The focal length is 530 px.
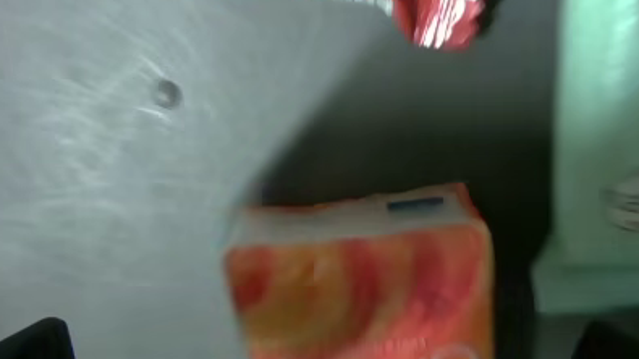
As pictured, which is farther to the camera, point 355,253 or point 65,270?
point 65,270

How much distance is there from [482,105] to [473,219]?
2.7cm

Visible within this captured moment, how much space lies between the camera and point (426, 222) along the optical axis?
0.106 m

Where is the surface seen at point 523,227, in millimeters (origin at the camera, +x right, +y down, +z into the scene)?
(48, 11, 124)

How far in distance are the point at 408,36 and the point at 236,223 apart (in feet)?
0.190

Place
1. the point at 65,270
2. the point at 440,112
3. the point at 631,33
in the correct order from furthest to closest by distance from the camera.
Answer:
the point at 65,270 > the point at 440,112 > the point at 631,33

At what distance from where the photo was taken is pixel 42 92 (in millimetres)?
126

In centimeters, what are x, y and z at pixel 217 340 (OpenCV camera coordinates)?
(-2.8, 4.4, 14.4)

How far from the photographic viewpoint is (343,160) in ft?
0.405

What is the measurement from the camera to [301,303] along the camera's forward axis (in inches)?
4.19

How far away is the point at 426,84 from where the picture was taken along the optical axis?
0.116 metres

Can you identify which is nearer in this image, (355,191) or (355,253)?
(355,253)

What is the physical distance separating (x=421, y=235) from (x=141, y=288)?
3.16 inches

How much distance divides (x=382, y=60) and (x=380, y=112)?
0.012 metres

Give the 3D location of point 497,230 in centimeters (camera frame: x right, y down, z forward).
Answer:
(4.2, 1.2, 12.5)

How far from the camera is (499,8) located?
109mm

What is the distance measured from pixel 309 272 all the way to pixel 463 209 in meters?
0.034

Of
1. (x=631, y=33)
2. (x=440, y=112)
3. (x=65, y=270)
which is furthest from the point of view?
(x=65, y=270)

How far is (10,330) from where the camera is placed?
0.496 feet

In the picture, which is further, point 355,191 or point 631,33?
point 355,191

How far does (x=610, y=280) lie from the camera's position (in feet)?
0.380

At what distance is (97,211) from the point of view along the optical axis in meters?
0.136

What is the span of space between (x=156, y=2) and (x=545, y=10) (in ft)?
0.276
